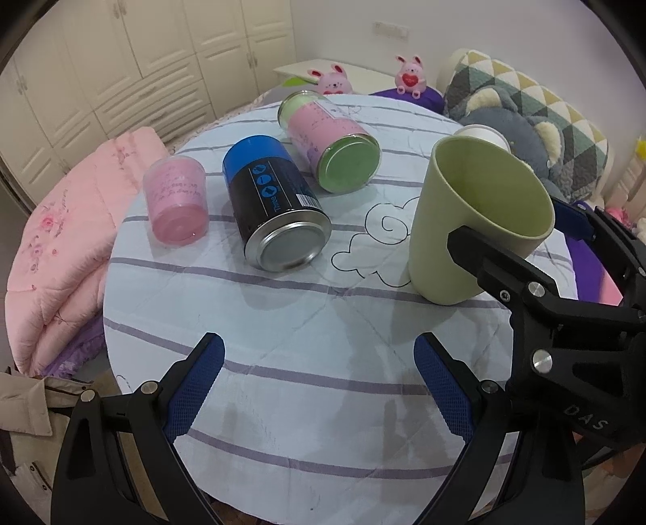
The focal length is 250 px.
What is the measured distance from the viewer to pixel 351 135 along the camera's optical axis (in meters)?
0.187

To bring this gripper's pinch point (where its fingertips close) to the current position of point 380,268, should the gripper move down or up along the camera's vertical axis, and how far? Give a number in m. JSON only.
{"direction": "up", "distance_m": 0.033}

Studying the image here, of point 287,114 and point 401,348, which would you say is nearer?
point 401,348

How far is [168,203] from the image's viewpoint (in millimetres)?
178

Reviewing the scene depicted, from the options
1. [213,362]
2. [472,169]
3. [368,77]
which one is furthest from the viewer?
[368,77]

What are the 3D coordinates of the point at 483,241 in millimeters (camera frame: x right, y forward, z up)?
(66, 82, 9)

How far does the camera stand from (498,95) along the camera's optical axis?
19.54 inches

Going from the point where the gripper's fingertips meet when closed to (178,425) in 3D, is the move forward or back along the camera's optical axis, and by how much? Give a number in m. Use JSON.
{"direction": "back", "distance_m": 0.069}

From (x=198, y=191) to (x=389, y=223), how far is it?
0.568 ft

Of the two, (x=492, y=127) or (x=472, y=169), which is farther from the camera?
(x=492, y=127)

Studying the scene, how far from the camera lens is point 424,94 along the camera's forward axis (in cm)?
67.6

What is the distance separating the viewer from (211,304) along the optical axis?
0.182 meters

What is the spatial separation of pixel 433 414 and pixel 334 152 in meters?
0.211

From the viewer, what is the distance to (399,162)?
25.7 centimetres

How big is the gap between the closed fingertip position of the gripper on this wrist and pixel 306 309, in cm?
4.6

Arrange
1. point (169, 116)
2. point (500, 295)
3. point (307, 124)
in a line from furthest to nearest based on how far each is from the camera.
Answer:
1. point (169, 116)
2. point (307, 124)
3. point (500, 295)

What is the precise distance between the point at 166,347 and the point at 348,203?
202mm

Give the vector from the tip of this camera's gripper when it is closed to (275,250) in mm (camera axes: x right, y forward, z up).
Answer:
(-27, 34, 45)

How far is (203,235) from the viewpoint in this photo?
0.216 meters

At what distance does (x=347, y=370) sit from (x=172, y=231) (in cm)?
18.4

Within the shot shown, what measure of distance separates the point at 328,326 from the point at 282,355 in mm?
38

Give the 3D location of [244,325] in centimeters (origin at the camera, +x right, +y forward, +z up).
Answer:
(-5.3, 17.2, -4.4)

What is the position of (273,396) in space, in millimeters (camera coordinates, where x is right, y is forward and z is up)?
(-29, 144, -85)

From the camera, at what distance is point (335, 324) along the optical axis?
169 millimetres

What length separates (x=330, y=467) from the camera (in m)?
0.116

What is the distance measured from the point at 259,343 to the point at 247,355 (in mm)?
13
